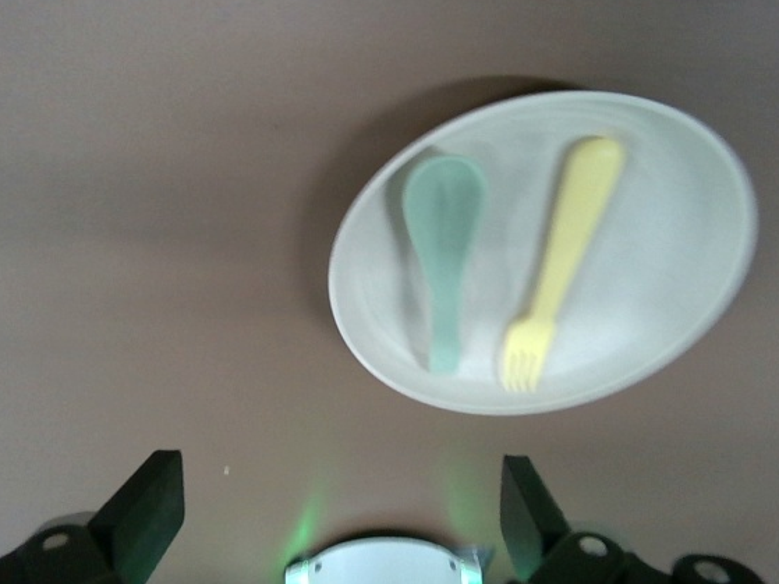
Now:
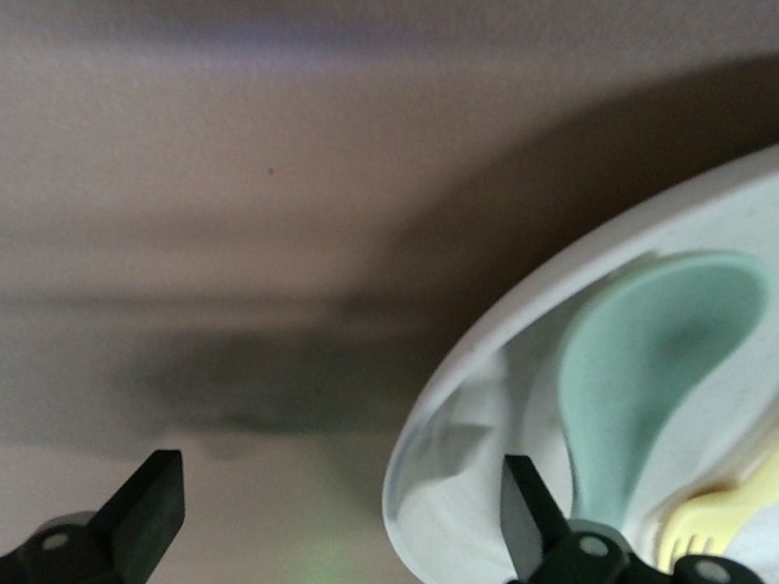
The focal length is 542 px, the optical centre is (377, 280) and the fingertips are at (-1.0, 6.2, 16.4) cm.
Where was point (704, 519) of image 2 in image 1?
[523, 334]
